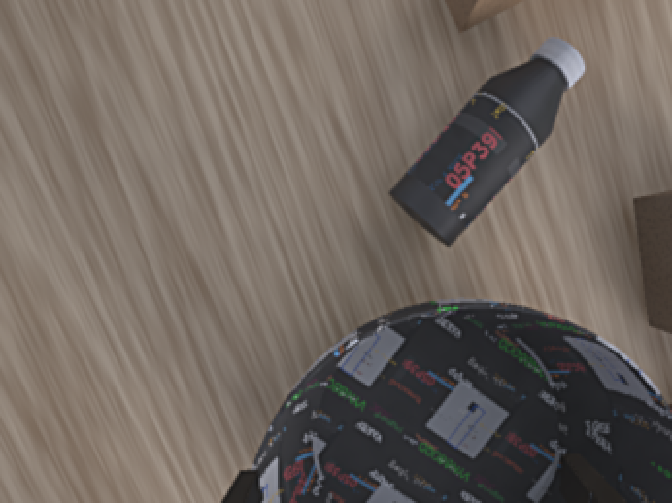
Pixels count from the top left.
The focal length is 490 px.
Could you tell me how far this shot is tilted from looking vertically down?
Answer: 4°
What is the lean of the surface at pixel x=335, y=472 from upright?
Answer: 89°
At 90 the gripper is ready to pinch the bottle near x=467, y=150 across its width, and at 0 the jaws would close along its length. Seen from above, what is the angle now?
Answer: 46°
